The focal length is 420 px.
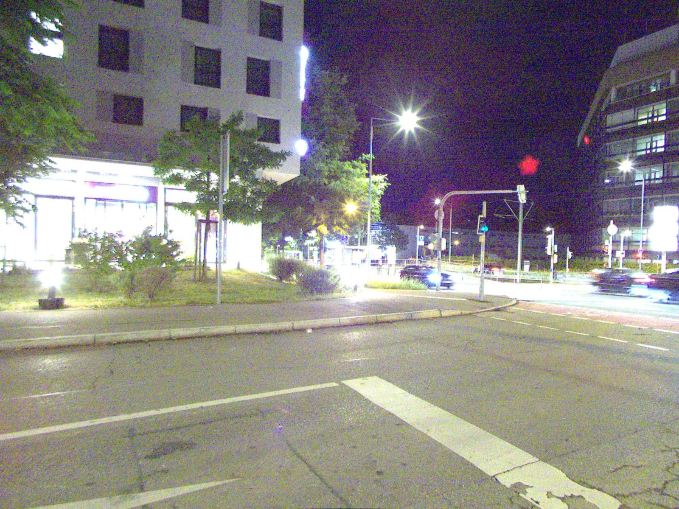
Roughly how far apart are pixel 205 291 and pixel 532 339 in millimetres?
7970

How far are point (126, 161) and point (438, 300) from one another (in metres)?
12.9

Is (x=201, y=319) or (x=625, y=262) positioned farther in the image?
(x=625, y=262)

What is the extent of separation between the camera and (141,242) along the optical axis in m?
11.3

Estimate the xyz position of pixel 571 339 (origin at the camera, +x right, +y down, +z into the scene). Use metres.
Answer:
(4.21, 1.48, 7.49)

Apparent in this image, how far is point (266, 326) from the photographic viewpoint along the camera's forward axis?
779 centimetres

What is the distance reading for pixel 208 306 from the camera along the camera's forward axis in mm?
8845

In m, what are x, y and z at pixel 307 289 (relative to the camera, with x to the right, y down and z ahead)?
(-0.93, 0.99, 12.10)

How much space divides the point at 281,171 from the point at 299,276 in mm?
11190

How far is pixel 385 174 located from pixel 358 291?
21.4 meters

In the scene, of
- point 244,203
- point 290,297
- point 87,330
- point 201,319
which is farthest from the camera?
point 244,203

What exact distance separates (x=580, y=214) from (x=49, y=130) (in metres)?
80.5

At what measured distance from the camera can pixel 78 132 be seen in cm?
849

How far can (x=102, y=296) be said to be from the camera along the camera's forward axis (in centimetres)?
925

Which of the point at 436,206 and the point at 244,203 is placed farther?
the point at 436,206

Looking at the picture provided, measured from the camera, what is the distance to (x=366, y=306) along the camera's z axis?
389 inches

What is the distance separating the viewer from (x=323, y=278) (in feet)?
40.9

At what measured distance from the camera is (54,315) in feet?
23.9

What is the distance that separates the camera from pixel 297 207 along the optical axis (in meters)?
30.0

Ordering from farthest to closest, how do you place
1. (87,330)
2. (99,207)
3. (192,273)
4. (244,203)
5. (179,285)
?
(99,207) → (192,273) → (244,203) → (179,285) → (87,330)

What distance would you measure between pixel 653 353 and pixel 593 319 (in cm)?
388

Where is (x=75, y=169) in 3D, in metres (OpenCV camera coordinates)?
(-11.32, -3.53, 18.17)

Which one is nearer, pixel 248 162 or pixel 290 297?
pixel 290 297
